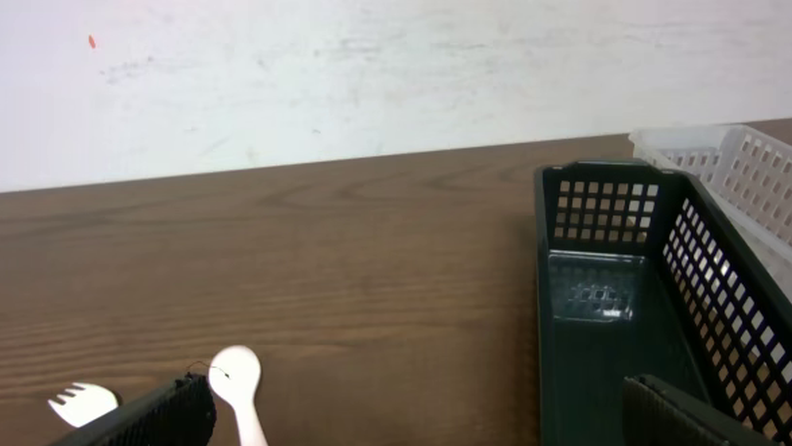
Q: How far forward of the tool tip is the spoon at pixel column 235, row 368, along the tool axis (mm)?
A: 164
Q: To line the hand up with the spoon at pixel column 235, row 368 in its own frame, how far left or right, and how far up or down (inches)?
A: left by 4.8, down by 5.5
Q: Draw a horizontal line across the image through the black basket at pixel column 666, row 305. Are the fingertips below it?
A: yes
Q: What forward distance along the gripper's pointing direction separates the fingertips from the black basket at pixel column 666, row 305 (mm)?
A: 227
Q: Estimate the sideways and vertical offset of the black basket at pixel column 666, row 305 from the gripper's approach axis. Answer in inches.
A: right by 8.3, down by 5.1
